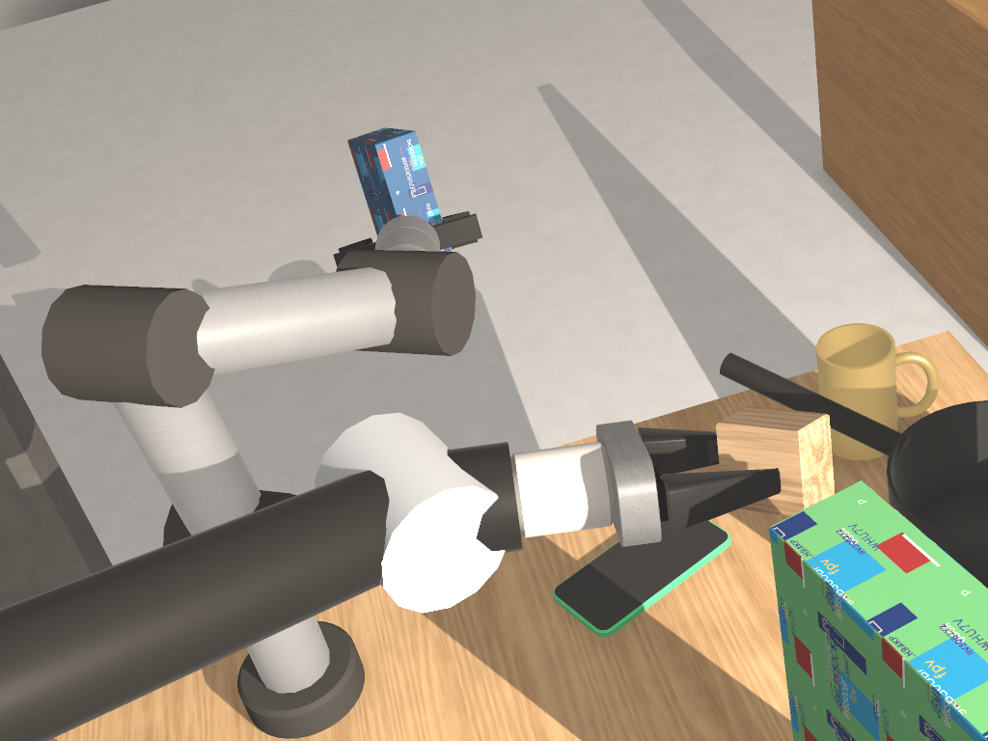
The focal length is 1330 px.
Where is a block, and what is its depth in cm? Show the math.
Position in the image: (781, 450)
Endpoints: (720, 464), (832, 456)
Span in pixels = √((832 - 720)² + (464 - 456)²) = 112 px
Actual span ≈ 7.2 cm
Depth = focal length × actual span / span in pixels = 1330 × 7.2 / 112 = 85.5 cm
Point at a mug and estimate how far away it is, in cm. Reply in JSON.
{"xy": [867, 381], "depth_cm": 116.3}
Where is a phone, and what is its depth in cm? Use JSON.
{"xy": [637, 576], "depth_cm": 114.9}
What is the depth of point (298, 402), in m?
2.71
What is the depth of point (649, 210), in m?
3.03
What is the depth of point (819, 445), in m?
0.86
